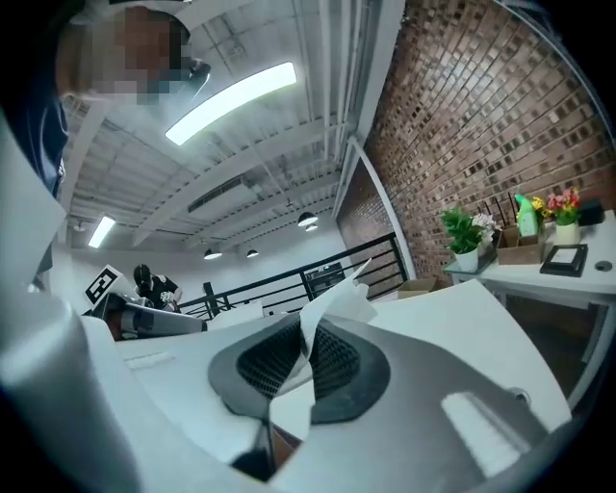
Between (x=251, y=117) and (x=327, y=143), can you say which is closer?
(x=251, y=117)

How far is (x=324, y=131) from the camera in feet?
5.46

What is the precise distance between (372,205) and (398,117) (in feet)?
5.10

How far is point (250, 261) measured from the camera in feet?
16.38

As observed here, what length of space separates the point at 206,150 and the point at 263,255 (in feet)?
12.82

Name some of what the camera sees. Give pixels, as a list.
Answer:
- tissue (331,309)

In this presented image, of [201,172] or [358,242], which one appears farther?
[358,242]

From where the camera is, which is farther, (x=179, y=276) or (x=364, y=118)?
(x=179, y=276)

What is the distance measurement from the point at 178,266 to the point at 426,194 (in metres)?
5.52

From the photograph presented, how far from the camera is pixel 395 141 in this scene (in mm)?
1228

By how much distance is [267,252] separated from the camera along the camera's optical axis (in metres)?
5.08

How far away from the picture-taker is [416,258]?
1635 mm

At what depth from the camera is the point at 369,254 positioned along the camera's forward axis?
359.5 centimetres

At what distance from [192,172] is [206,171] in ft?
0.73

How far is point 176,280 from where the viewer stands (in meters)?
3.23

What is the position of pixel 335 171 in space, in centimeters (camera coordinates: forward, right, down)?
(342.2, 75.5, -169.8)

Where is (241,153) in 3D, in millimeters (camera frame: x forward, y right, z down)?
(1864, -950, -1268)

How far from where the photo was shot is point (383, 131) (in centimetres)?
131.2
